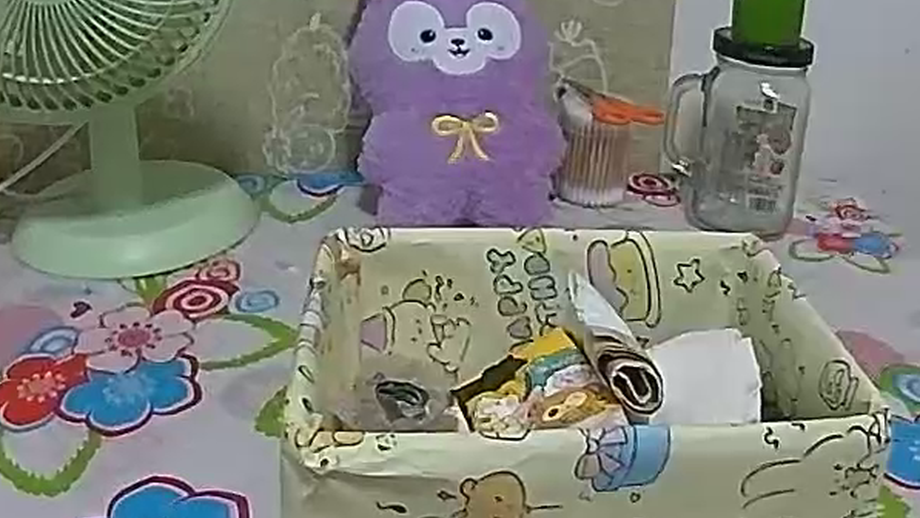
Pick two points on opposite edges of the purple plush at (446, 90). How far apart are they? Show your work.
Actual size ≈ 12.6 cm
Edge pixels: (366, 99), (547, 81)
Apparent size = √((547 − 366)² + (99 − 81)²) = 182 px
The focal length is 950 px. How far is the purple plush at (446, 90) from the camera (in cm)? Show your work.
Depth = focal length × actual size ÷ apparent size = 950 × 12.6 ÷ 182 = 65.8 cm
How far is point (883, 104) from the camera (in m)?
0.768
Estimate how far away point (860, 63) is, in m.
0.750
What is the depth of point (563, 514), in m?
0.281
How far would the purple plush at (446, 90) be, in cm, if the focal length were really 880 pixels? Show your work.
Depth = focal length × actual size ÷ apparent size = 880 × 12.6 ÷ 182 = 60.9 cm
